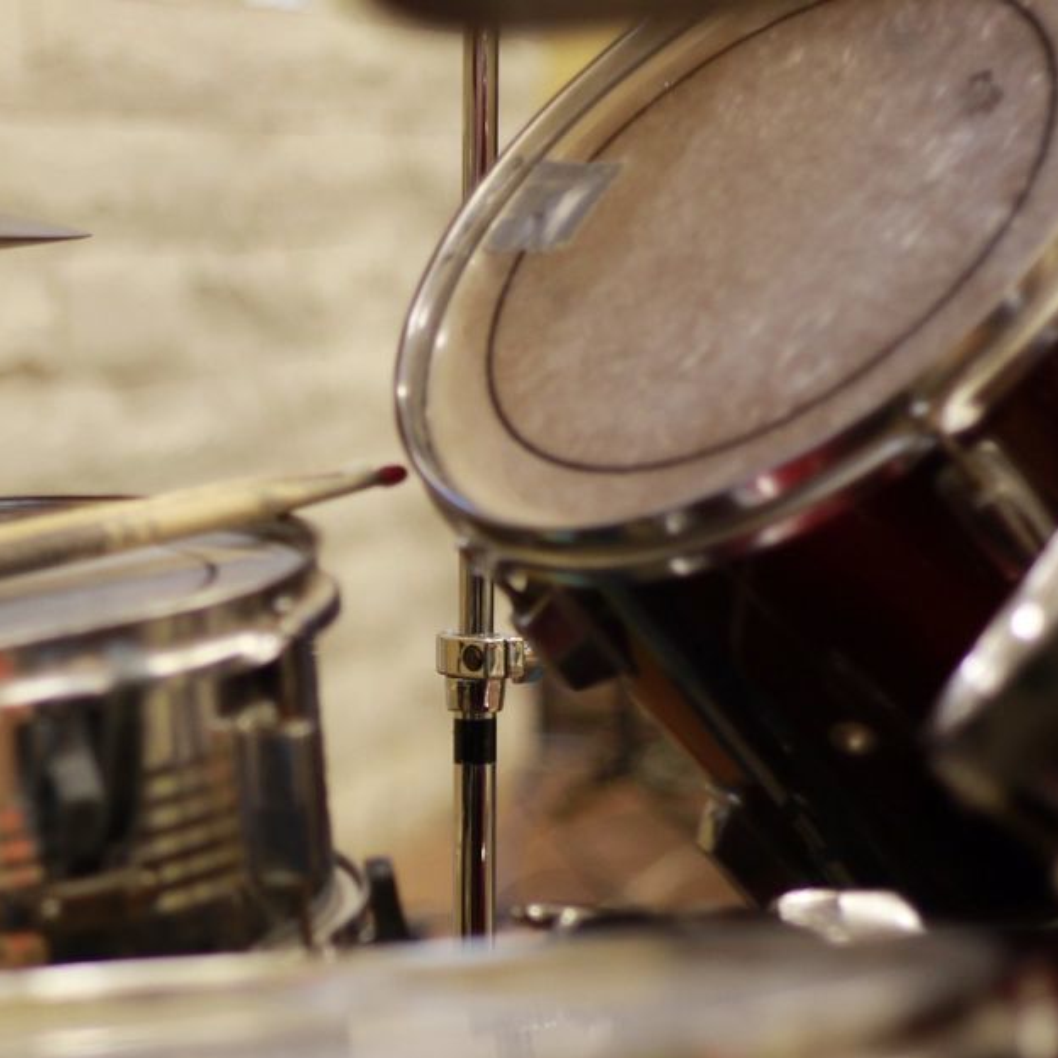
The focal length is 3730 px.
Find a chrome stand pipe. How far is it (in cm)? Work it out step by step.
Position in the image: (477, 595)
Endpoints: (472, 935), (484, 29)
Size in pixels = sqrt((484 - 472)**2 + (935 - 29)**2) = 906 px
Actual size ~ 43.3 cm
Distance = focal length * actual size / size in pixels = 3730 * 43.3 / 906 = 178.3 cm
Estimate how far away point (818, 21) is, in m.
1.50
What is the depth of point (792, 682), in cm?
135.2
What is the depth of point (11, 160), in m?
2.42
